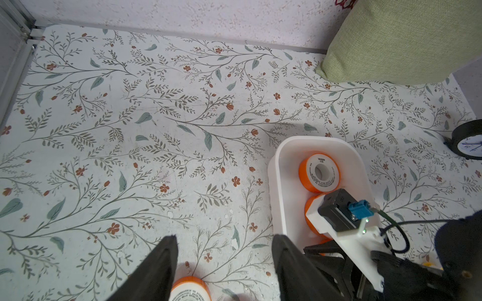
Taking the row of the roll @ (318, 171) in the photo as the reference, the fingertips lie below it.
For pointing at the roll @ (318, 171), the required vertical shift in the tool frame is down.
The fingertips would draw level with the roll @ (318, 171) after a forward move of 20.7 cm.
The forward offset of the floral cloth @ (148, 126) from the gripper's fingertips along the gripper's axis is 23.8 cm.
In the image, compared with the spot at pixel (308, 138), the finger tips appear lower.
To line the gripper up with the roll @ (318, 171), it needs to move 17.1 cm to the right.
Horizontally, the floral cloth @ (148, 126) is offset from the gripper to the left.
